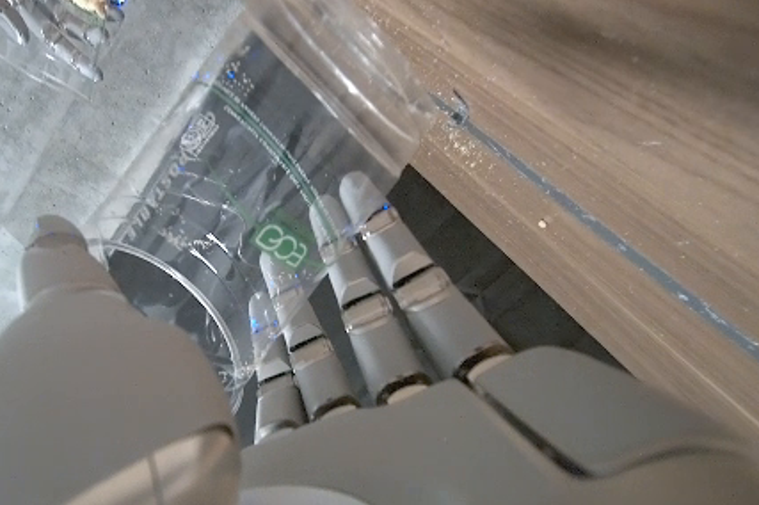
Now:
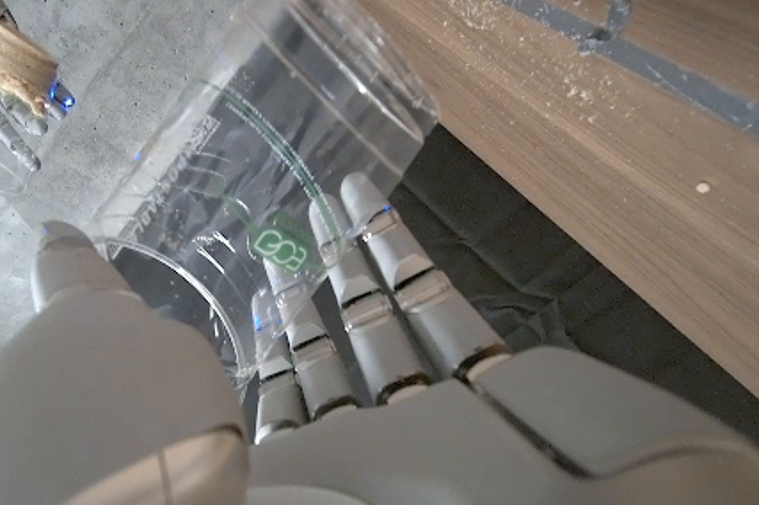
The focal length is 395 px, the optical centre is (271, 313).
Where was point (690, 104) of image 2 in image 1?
[517, 171]
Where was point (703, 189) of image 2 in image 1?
[543, 224]
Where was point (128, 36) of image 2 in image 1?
[102, 62]
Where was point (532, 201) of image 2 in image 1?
[460, 210]
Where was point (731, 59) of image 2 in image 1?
[524, 152]
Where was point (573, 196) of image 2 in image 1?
[482, 212]
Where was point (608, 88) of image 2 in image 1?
[474, 148]
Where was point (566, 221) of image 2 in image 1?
[484, 229]
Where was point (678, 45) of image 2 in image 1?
[497, 135]
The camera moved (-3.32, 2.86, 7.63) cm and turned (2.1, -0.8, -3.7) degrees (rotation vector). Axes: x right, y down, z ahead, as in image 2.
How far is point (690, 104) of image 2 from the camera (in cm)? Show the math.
Same point in image 1: (517, 171)
Lens distortion: small, but non-square pixels can throw off triangulation
Depth ≈ 20.5 cm
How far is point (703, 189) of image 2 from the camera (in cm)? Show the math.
Same point in image 1: (543, 224)
Lens distortion: small, but non-square pixels can throw off triangulation
Depth ≈ 23.3 cm
